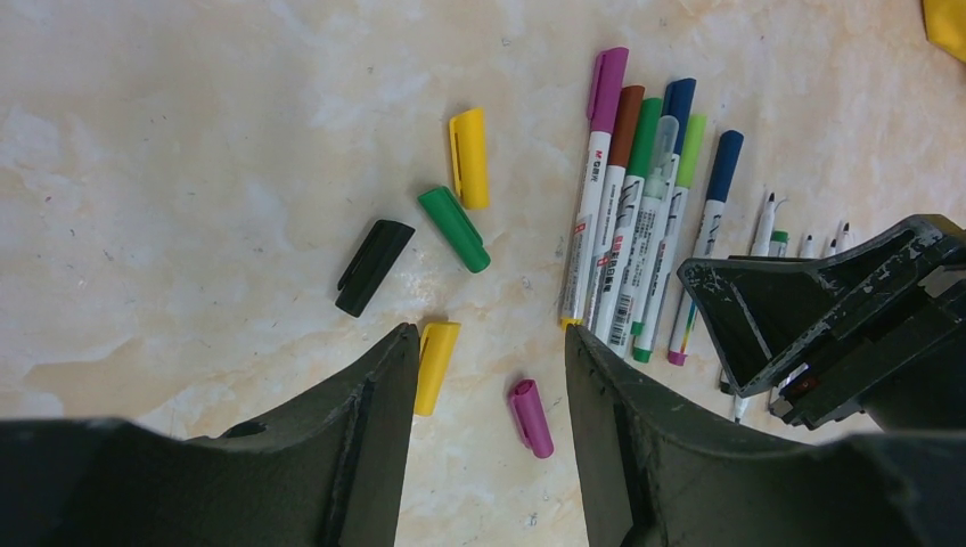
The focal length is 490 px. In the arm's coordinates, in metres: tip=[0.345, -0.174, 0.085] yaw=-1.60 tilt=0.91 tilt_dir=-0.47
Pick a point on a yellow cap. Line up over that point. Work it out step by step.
Yellow cap: at (467, 125)
Spot straight below the gripper: (411, 307)
Offset right in the image ≈ 0.020 m
Offset up in the image ≈ 0.076 m
Image right, in the arm's axes = (cos(yaw), sin(yaw)) = (cos(-1.60), sin(-1.60)) = (-0.029, -1.000)
Image up, in the arm's axes = (-sin(yaw), cos(yaw)) = (1.000, -0.029)
Move = offset right × image right + offset up × image up = 0.020 × (-0.029, -1.000) + 0.076 × (1.000, -0.029) = (0.075, -0.022) m
Target = tip + move = (0.345, -0.174) + (0.075, -0.022) = (0.420, -0.196) m
Length of the move = √(0.075² + (-0.022)²) = 0.078 m
Lined up to begin with (within 0.02 m)? 0.078 ≥ 0.02, so no
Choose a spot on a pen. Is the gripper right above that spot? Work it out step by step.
Pen: at (612, 59)
Spot straight below the gripper: (411, 307)
Offset right in the image ≈ 0.096 m
Offset up in the image ≈ 0.116 m
Image right, in the arm's axes = (cos(yaw), sin(yaw)) = (cos(-1.60), sin(-1.60)) = (-0.029, -1.000)
Image up, in the arm's axes = (-sin(yaw), cos(yaw)) = (1.000, -0.029)
Move = offset right × image right + offset up × image up = 0.096 × (-0.029, -1.000) + 0.116 × (1.000, -0.029) = (0.113, -0.099) m
Target = tip + move = (0.345, -0.174) + (0.113, -0.099) = (0.458, -0.273) m
Length of the move = √(0.113² + (-0.099)²) = 0.150 m
Lined up (within 0.02 m)? 0.150 ≥ 0.02, so no
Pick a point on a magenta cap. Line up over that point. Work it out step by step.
Magenta cap: at (524, 396)
Spot straight below the gripper: (411, 307)
Offset right in the image ≈ 0.054 m
Offset up in the image ≈ -0.045 m
Image right, in the arm's axes = (cos(yaw), sin(yaw)) = (cos(-1.60), sin(-1.60)) = (-0.029, -1.000)
Image up, in the arm's axes = (-sin(yaw), cos(yaw)) = (1.000, -0.029)
Move = offset right × image right + offset up × image up = 0.054 × (-0.029, -1.000) + (-0.045) × (1.000, -0.029) = (-0.047, -0.053) m
Target = tip + move = (0.345, -0.174) + (-0.047, -0.053) = (0.298, -0.227) m
Length of the move = √((-0.047)² + (-0.053)²) = 0.071 m
Lined up to begin with (within 0.02 m)? 0.071 ≥ 0.02, so no
